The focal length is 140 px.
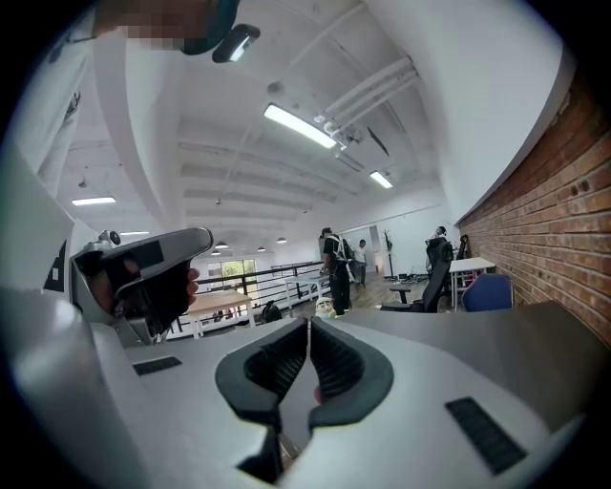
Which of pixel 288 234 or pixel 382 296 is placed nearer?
pixel 382 296

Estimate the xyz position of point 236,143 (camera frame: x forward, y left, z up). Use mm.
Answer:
(2415, 1485, 2133)

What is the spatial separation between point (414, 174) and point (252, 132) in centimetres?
502.6

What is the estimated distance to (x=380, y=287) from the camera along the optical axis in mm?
4457

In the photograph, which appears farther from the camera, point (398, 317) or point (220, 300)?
point (220, 300)

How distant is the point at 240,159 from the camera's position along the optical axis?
2.813 m

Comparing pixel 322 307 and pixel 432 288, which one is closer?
pixel 322 307

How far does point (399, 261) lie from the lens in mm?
4794

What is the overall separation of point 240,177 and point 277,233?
3545 mm

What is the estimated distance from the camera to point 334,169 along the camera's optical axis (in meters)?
3.995

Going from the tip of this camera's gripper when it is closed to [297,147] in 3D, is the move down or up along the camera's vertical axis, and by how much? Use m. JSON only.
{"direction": "up", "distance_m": 2.305}

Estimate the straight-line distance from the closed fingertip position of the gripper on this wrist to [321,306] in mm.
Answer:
520

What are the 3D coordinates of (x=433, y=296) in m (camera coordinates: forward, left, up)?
(0.971, -1.056, -0.411)

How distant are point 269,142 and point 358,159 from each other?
6.067 ft

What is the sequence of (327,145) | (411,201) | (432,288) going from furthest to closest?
1. (411,201)
2. (327,145)
3. (432,288)

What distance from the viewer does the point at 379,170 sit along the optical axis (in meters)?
3.219

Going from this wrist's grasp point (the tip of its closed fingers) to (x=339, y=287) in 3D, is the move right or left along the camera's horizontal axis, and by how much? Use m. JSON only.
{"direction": "right", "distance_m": 0.586}

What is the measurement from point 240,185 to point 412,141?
16.095 ft

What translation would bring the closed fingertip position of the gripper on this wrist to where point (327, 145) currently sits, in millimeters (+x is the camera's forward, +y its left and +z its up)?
(2056, -330, 1794)

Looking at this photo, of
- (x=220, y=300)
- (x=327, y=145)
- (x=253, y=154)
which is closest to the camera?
(x=220, y=300)

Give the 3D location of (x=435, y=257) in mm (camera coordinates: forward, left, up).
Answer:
(2391, -2569, -191)

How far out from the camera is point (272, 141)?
8.488 ft

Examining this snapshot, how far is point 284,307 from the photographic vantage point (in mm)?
3646

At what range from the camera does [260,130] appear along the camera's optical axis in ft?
7.246

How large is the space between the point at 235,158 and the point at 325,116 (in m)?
1.744

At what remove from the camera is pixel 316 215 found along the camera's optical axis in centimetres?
701.3

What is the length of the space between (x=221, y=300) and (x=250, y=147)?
2.983 m
